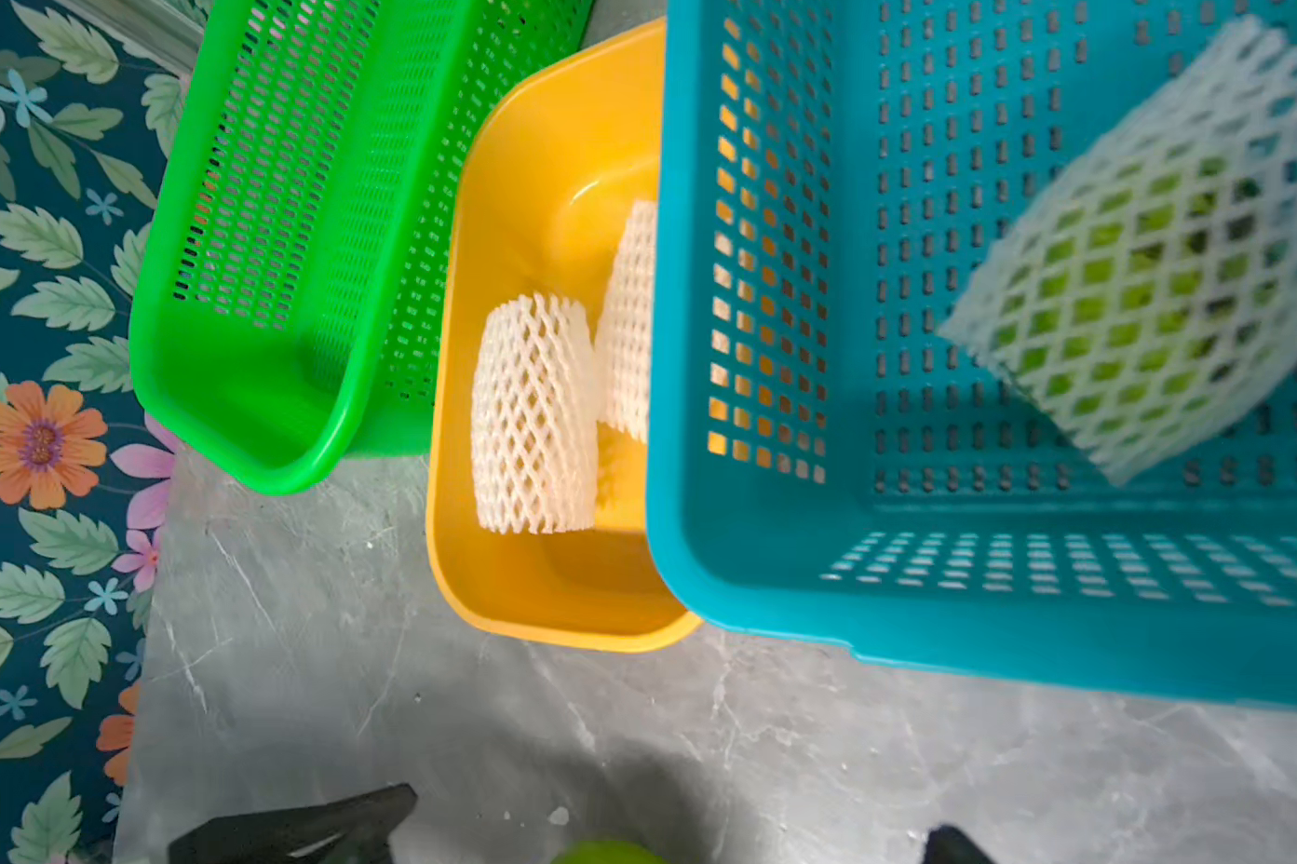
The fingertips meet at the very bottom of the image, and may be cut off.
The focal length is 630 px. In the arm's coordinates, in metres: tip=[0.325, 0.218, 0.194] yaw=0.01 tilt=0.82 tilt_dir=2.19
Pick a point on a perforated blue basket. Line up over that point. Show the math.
Perforated blue basket: pixel (873, 506)
Spot straight below the gripper: (885, 721)
Error right in the picture ≈ 0.002 m
Error up in the picture ≈ 0.080 m
Picture right, in the arm's axes = (cos(yaw), sin(yaw)) = (cos(0.01), sin(0.01)) = (1.000, 0.010)
Picture up, in the arm's axes = (-sin(yaw), cos(yaw)) = (-0.010, 1.000)
Move = error right · picture right + error up · picture up = 0.002 · (1.000, 0.010) + 0.080 · (-0.010, 1.000) = (0.001, 0.080) m
Target = tip + move = (0.325, 0.218) + (0.001, 0.080) = (0.326, 0.298) m
Distance to move = √(0.001² + 0.080²) = 0.080 m
Already lined up (within 0.02 m)? 0.080 ≥ 0.02, so no
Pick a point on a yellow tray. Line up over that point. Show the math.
Yellow tray: pixel (563, 161)
Spot straight below the gripper: (885, 721)
Error right in the picture ≈ -0.137 m
Error up in the picture ≈ 0.261 m
Picture right, in the arm's axes = (cos(yaw), sin(yaw)) = (cos(0.01), sin(0.01)) = (1.000, 0.010)
Picture up, in the arm's axes = (-sin(yaw), cos(yaw)) = (-0.010, 1.000)
Move = error right · picture right + error up · picture up = -0.137 · (1.000, 0.010) + 0.261 · (-0.010, 1.000) = (-0.140, 0.260) m
Target = tip + move = (0.325, 0.218) + (-0.140, 0.260) = (0.185, 0.478) m
Distance to move = √((-0.140)² + 0.260²) = 0.295 m
Already lined up (within 0.02 m)? 0.295 ≥ 0.02, so no
